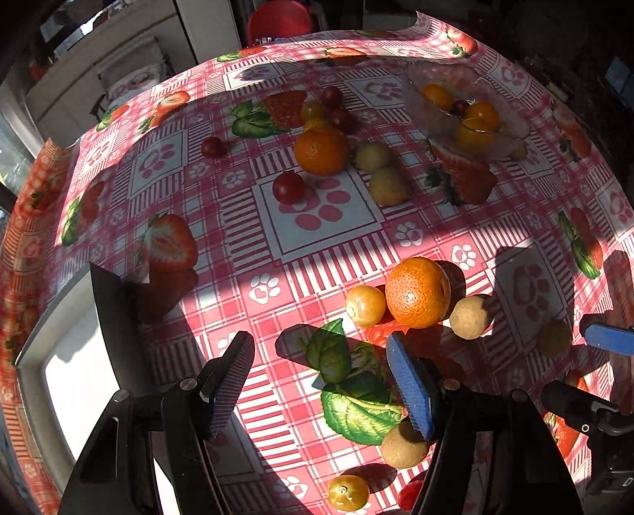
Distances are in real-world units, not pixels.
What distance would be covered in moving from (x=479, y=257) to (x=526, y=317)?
0.191 feet

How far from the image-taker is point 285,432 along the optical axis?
0.366 ft

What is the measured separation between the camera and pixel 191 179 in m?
0.185

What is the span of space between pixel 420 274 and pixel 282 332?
0.263 feet

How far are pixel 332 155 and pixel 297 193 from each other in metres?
0.034

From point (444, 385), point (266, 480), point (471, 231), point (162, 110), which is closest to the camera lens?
point (444, 385)

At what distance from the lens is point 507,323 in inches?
4.92

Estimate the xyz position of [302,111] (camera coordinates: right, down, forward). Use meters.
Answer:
(-0.013, -0.127, 0.190)

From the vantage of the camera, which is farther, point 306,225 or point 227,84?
point 227,84

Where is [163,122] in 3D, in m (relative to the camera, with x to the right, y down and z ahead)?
(-0.187, -0.168, 0.229)

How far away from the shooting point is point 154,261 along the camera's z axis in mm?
157

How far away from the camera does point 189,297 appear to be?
0.145 m

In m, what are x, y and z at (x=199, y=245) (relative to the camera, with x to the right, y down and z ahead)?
(-0.082, -0.009, 0.159)

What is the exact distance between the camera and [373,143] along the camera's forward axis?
158 millimetres

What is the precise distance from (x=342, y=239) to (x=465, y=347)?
0.103 metres

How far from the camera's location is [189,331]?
0.136 meters

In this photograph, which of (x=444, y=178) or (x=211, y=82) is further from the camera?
(x=211, y=82)

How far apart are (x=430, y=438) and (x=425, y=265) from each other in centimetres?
7.9

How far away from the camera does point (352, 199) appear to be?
0.544 feet

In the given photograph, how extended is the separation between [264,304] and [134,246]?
128mm

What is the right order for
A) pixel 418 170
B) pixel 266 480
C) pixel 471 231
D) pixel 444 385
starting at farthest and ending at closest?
pixel 418 170 > pixel 471 231 > pixel 266 480 > pixel 444 385

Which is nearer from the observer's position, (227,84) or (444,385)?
(444,385)

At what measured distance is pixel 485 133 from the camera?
0.131 m
